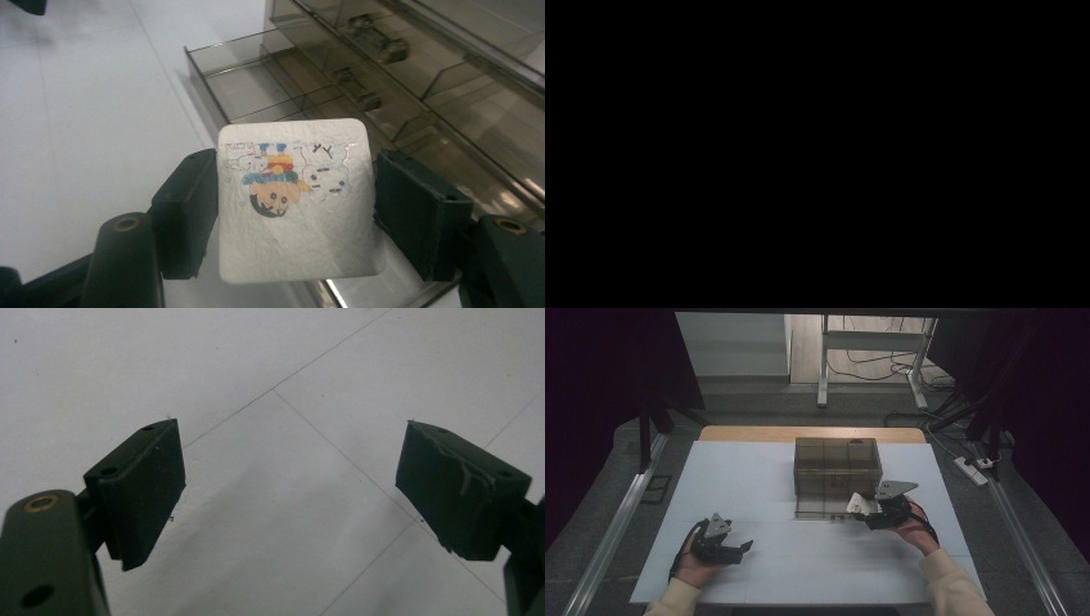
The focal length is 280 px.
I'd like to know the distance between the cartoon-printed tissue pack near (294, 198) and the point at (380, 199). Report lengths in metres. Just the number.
0.027
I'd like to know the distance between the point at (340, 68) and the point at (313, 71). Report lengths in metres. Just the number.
0.036
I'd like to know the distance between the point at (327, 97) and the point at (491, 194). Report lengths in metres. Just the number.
0.112
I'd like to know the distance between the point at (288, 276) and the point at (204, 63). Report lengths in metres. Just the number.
0.219
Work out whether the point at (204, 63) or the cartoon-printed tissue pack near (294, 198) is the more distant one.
point at (204, 63)
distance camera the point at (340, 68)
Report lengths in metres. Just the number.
0.173
